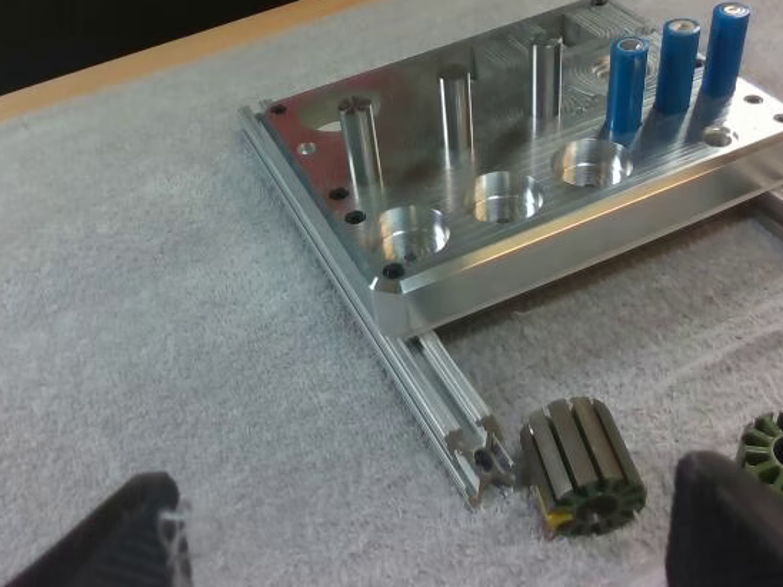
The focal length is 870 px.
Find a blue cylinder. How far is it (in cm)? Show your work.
Position in the image: (730, 16)
Endpoints: (716, 98), (733, 4)
Span in the image = sqrt((733 - 716)**2 + (98 - 4)**2) = 96 px
Real span ~ 5.2 cm
Distance = focal length * real span / span in the image = 870 * 5.2 / 96 = 47.1 cm
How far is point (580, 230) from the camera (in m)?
0.42
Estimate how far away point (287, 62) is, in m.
0.67
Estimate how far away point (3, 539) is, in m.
0.38
